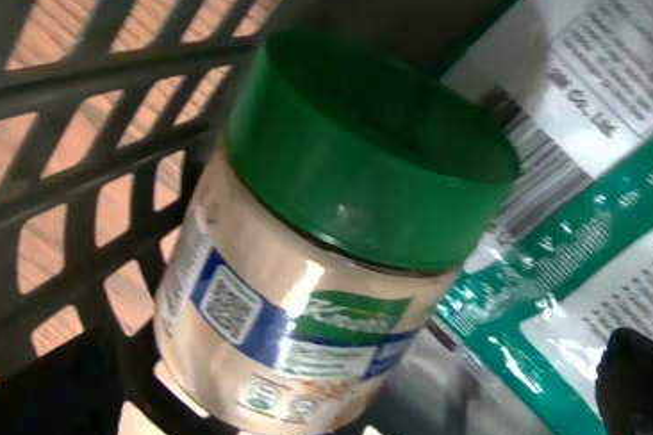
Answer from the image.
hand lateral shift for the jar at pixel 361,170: 0.2 centimeters right
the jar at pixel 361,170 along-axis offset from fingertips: 2.2 centimeters
